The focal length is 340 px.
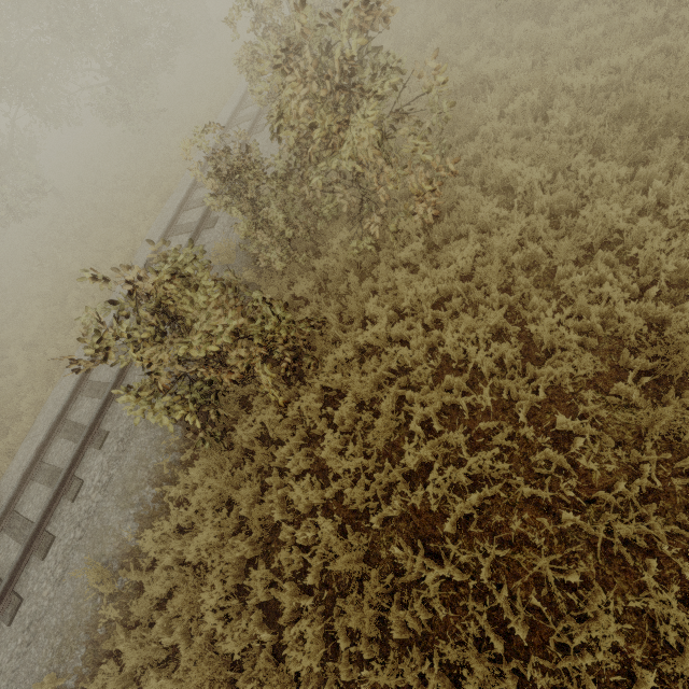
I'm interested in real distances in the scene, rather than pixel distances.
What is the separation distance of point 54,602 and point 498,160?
11.3 metres

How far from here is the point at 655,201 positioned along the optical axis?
5.31 m

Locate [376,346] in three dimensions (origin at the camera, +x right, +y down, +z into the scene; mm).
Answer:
(591, 30, 6414)

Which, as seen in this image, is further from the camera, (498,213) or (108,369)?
(108,369)

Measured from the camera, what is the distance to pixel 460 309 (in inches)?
236

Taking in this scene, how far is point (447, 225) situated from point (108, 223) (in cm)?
1536

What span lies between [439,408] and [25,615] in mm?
8186

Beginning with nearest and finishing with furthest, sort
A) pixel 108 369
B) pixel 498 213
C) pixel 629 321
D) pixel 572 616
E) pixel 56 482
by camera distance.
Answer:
pixel 572 616
pixel 629 321
pixel 498 213
pixel 56 482
pixel 108 369

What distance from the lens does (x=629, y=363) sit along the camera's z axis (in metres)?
4.45

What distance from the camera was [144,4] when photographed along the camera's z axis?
53.3 feet

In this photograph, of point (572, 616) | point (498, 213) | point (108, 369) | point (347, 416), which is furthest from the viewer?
point (108, 369)

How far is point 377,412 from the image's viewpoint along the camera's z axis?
5.79 metres

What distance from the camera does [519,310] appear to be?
522 centimetres

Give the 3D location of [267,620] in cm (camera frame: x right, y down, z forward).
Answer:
(-112, 403, 503)

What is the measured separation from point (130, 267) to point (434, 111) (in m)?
5.72

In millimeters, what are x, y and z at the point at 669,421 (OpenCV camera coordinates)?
(3669, 870, 3895)

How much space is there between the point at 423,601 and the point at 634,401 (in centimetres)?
364

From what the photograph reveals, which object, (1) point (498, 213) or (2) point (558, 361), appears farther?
(1) point (498, 213)

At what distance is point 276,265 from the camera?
762cm

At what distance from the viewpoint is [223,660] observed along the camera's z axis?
4918 mm

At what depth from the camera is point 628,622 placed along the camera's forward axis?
11.6 feet

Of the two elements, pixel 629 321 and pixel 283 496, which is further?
pixel 283 496

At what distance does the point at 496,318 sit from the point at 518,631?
388cm
